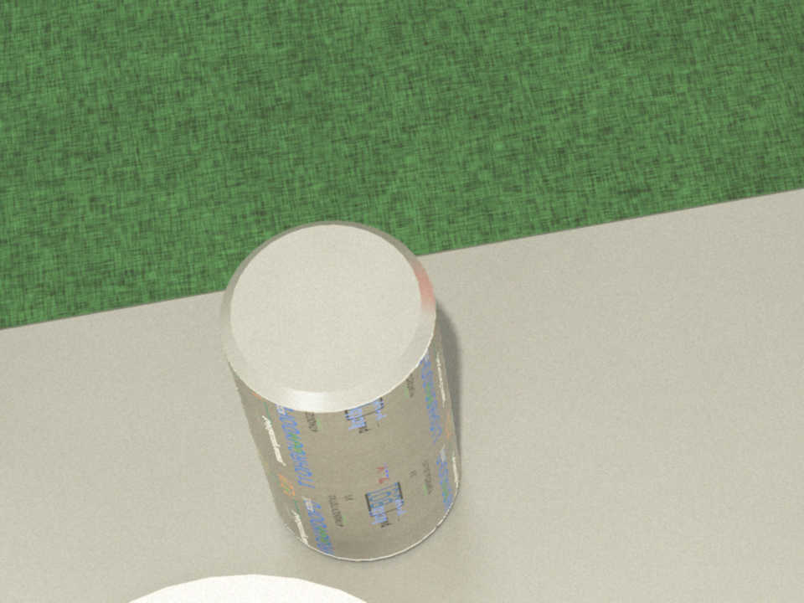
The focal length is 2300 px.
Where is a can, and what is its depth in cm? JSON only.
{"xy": [344, 387], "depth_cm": 68.1}
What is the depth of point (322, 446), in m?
0.704
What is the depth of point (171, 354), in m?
0.832
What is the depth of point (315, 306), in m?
0.696
